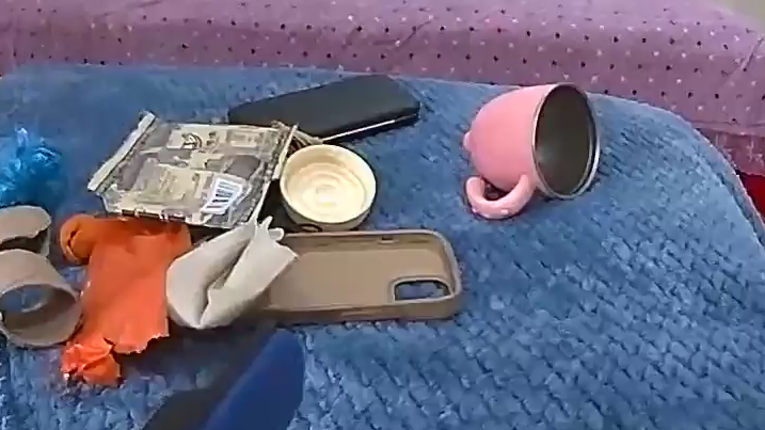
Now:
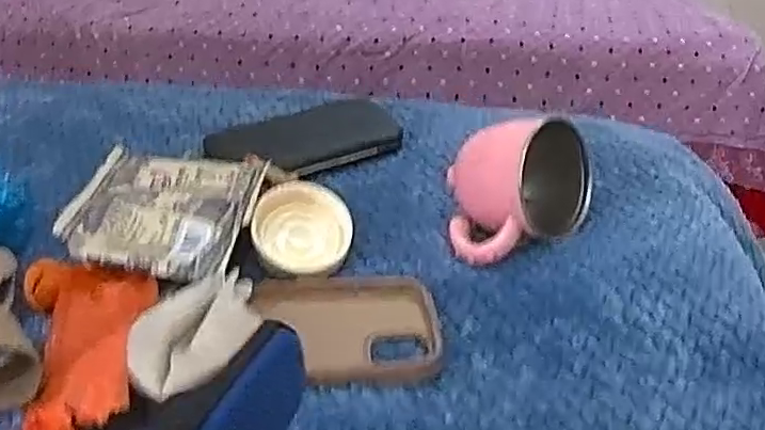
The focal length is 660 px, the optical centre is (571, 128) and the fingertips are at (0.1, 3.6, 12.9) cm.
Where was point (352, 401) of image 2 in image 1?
[378, 334]
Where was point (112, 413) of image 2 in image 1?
[152, 341]
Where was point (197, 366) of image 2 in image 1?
[232, 299]
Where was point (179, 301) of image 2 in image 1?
[214, 246]
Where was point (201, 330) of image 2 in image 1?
[235, 269]
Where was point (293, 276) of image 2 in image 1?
[320, 227]
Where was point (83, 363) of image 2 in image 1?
[121, 302]
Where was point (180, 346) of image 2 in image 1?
[216, 283]
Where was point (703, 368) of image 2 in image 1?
[705, 309]
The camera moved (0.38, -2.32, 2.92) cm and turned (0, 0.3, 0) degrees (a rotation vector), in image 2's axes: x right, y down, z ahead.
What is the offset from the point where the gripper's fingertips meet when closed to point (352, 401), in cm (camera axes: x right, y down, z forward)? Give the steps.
Same point in image 1: (378, 334)
Lens distortion: too large to triangulate
Estimated depth ≈ 26.5 cm
Right of the camera ≈ -9.8 cm
Down from the camera ≈ 12.2 cm
From the fingertips = (right, down, depth) - fingertips = (-9.8, 12.2, 26.5) - (0.1, 3.6, 12.9) = (-9.9, 8.6, 13.6) cm
If I closed now, would that point be between the fingertips? no
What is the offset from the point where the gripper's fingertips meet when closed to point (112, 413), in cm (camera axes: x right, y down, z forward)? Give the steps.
Same point in image 1: (152, 341)
Lens distortion: too large to triangulate
Estimated depth ≈ 20.1 cm
Right of the camera ≈ -18.7 cm
Down from the camera ≈ 11.6 cm
From the fingertips = (right, down, depth) - fingertips = (-18.7, 11.6, 20.1) - (0.1, 3.6, 12.9) = (-18.8, 8.0, 7.2) cm
If I closed now, would that point be between the fingertips? no
